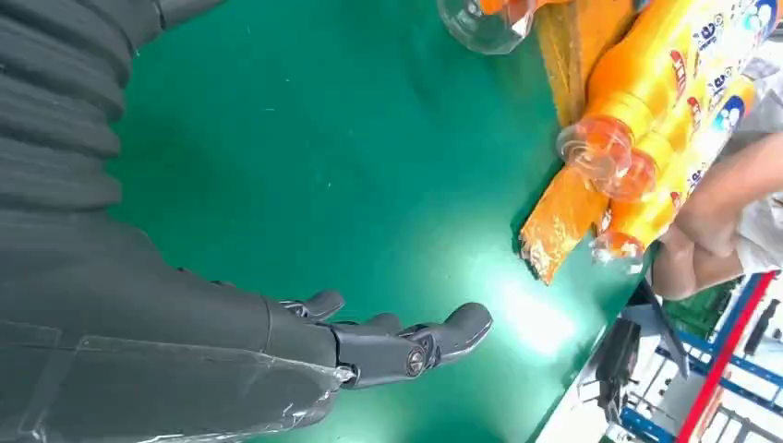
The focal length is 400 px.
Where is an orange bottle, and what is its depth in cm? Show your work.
Pixel: (640, 221)
Edges: (604, 260), (746, 79)
Size in the image = sqrt((746 - 604)**2 + (260 - 79)**2) = 230 px
Actual size ~ 29.2 cm
Depth = focal length * actual size / size in the image = 400 * 29.2 / 230 = 50.8 cm
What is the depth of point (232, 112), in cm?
19.0
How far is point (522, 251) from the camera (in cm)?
41.0
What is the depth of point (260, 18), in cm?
18.4
